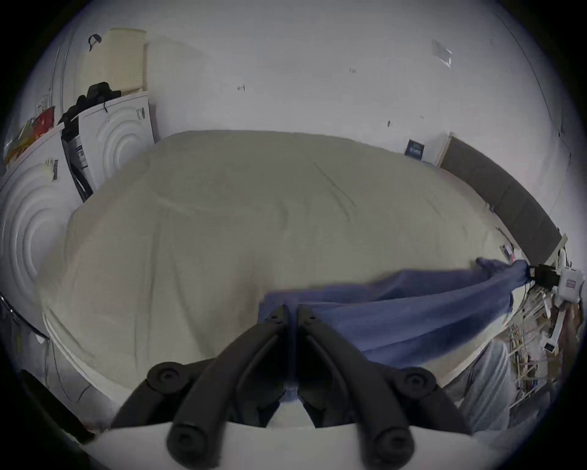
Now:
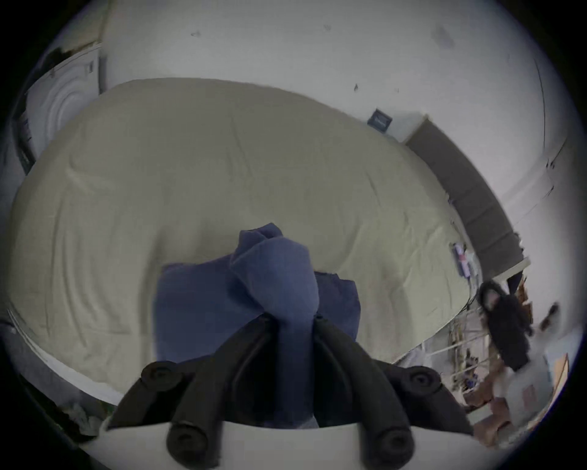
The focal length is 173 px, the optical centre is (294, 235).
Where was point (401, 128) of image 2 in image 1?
[433, 152]
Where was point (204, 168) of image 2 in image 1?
[324, 207]
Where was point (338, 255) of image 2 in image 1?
[435, 264]
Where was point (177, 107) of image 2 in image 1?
[261, 155]
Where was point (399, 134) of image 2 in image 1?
[433, 157]
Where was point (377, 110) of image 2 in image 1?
[410, 140]
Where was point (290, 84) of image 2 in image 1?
[335, 130]
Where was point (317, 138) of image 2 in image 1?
[384, 177]
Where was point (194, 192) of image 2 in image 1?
[327, 226]
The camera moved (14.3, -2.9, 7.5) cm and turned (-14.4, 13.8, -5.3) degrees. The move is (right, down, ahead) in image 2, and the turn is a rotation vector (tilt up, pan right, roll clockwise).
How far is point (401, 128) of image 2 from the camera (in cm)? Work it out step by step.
In image 1: (433, 152)
Lens distortion: too large to triangulate
Estimated depth ≈ 100.2 cm
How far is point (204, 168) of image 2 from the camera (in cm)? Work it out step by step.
In image 1: (324, 207)
Lens distortion: too large to triangulate
Estimated depth ≈ 26.2 cm
